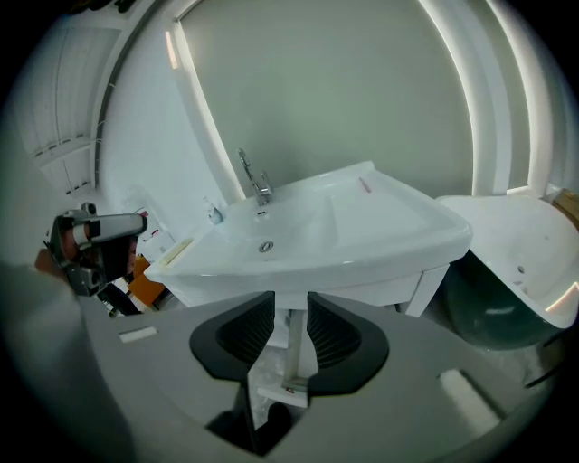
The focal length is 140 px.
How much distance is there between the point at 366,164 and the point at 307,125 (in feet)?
1.103

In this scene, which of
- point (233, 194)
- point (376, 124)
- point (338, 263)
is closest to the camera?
point (338, 263)

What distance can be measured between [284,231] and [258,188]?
22.3 cm

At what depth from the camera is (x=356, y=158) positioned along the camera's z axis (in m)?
0.593

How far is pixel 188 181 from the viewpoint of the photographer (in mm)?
721

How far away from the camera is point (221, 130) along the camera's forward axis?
663 millimetres

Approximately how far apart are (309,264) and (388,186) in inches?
13.67

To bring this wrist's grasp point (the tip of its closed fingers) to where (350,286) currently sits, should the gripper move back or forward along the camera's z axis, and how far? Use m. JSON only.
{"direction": "forward", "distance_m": 0.094}

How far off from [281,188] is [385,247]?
54.7 cm

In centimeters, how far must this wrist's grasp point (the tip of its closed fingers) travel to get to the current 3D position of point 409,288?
23.6

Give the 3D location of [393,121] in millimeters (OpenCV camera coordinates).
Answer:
(487, -501, 453)

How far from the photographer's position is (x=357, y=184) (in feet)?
1.562

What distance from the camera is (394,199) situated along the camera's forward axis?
0.953ft

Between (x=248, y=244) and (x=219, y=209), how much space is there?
30.6cm

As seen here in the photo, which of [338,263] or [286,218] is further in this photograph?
[286,218]

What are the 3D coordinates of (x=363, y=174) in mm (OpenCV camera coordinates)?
(299, -222, 506)

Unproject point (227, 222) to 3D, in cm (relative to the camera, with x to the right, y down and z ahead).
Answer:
(-32.9, -2.5, 67.2)

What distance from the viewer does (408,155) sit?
1.676 ft

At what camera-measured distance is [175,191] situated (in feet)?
2.611

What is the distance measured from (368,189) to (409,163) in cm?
42.8

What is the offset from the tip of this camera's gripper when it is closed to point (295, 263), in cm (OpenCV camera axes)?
(1.4, 0.2, 9.8)

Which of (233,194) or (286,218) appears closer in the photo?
(286,218)

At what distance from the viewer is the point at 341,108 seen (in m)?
0.487

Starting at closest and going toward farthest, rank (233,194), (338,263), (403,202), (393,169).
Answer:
1. (338,263)
2. (403,202)
3. (393,169)
4. (233,194)

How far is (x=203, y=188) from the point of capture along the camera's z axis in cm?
72.3

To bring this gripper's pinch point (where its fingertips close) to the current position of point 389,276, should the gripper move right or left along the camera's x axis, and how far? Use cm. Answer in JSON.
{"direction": "right", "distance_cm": 15.7}
